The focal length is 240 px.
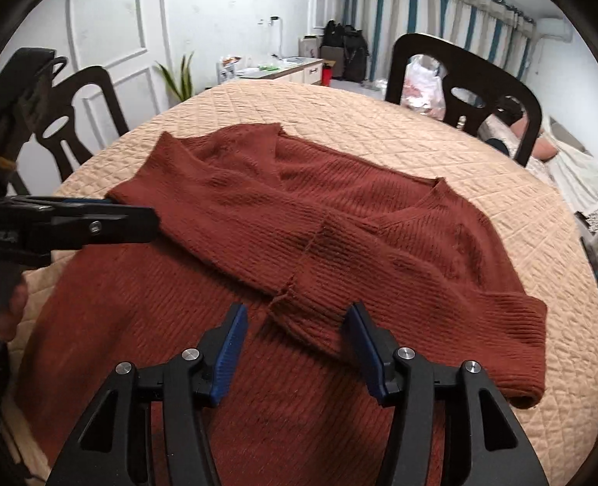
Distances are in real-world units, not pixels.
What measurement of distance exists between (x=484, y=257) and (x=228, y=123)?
0.326 m

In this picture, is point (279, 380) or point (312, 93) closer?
point (279, 380)

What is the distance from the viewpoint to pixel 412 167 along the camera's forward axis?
0.756 feet

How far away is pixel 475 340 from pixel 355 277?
0.089m

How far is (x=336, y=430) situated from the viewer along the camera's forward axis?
85mm

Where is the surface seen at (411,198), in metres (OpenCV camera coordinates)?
(0.098, -0.039, 0.187)

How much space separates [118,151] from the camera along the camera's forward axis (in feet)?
0.837

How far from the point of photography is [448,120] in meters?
0.407

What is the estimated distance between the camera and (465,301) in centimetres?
12.3

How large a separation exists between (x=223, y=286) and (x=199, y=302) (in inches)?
0.67

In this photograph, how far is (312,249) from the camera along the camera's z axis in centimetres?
13.6

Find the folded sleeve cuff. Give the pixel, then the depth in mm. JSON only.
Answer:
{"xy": [309, 310], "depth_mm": 117}

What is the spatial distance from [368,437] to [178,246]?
0.161 m

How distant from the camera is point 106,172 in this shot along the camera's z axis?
223 millimetres

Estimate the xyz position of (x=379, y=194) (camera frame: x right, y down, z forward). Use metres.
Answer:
(0.066, -0.041, 0.186)

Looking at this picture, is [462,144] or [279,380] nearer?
[279,380]

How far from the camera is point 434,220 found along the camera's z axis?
6.58 inches

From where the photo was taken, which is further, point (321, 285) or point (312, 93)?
point (312, 93)
